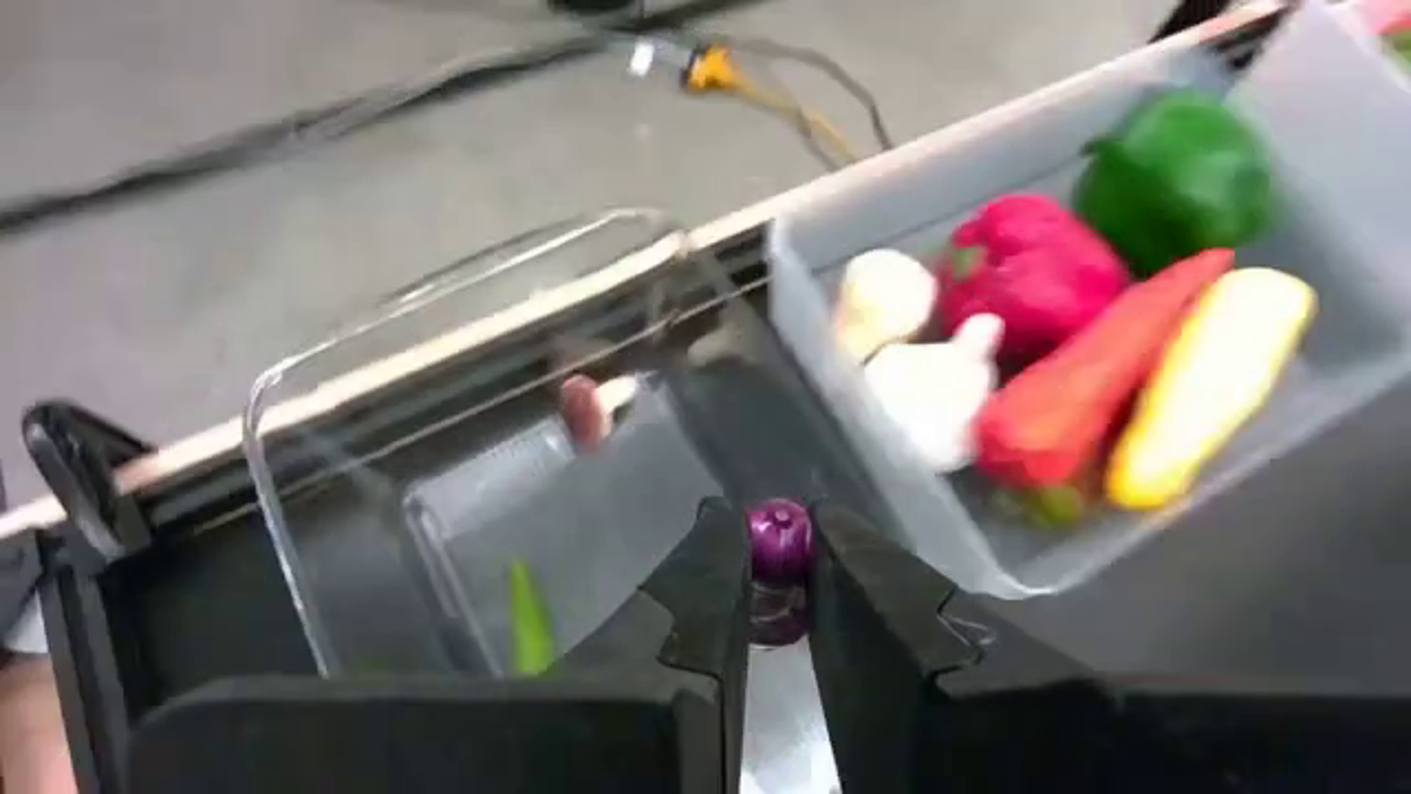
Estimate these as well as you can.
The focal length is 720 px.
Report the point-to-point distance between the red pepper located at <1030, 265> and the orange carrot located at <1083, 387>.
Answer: 5.9 cm
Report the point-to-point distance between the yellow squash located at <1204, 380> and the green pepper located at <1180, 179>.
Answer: 10.3 cm
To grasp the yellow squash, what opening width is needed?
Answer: 4.1 cm
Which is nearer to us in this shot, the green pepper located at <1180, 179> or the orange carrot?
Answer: the orange carrot
